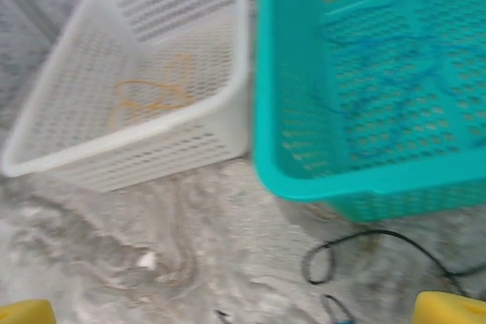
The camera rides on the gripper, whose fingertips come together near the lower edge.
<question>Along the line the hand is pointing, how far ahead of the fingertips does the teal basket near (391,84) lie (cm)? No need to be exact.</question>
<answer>27 cm</answer>
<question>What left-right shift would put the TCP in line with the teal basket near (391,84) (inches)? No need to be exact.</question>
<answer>Right by 6 in</answer>
